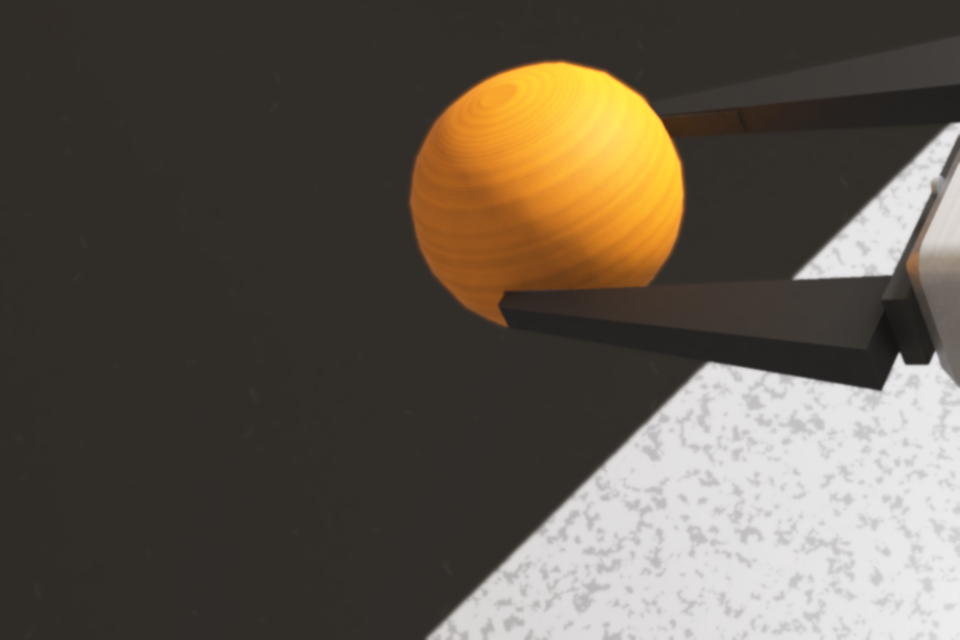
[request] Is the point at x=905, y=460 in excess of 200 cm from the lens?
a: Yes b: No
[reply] b
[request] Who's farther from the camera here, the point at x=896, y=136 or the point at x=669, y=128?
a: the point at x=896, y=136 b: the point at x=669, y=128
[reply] a
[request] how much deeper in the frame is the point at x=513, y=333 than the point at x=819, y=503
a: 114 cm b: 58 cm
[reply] a
